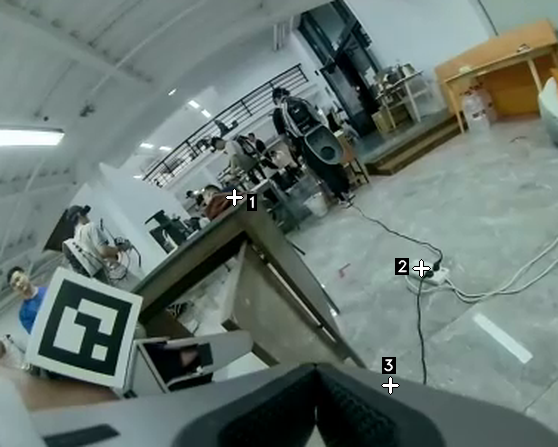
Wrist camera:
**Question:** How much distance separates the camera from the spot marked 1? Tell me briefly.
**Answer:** About 72.2 centimeters.

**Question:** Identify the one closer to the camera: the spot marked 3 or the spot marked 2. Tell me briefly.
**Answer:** The closer one is the spot marked 3.

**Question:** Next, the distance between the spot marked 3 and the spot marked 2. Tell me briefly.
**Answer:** Best guess: 108.7 centimeters.

